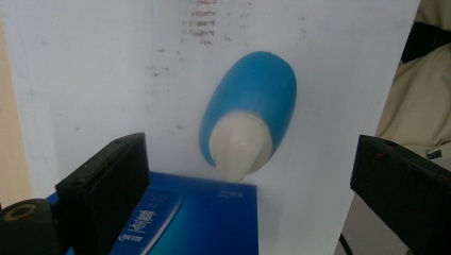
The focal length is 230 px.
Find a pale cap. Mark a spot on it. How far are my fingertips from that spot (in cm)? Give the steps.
Where the fingertips would meet: at (245, 143), depth ≈ 11.4 cm
Pale cap: at (240, 146), depth ≈ 11.7 cm
Forward = object depth - fingertip depth = 11.7 - 11.4 = 0.3 cm
Right of the fingertips ≈ -0.2 cm
Down from the fingertips ≈ 0.2 cm
Straight-line distance = √(forward² + right² + down²) = √(0.3² + (-0.2)² + 0.2²) = 0.4 cm
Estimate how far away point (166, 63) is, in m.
0.296
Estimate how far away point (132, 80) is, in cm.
30.8
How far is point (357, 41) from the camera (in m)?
0.270
